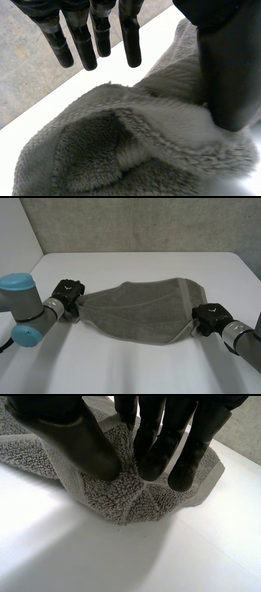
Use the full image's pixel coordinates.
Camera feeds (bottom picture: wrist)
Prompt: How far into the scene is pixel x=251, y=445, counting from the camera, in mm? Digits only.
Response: 550

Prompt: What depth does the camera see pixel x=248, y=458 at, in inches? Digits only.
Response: 22.3

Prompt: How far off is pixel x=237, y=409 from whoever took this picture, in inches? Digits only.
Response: 21.0

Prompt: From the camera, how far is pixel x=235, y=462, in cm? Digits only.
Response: 49.4

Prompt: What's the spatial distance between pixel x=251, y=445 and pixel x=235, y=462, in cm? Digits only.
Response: 12.5

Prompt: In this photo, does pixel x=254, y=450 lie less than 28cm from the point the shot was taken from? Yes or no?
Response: no

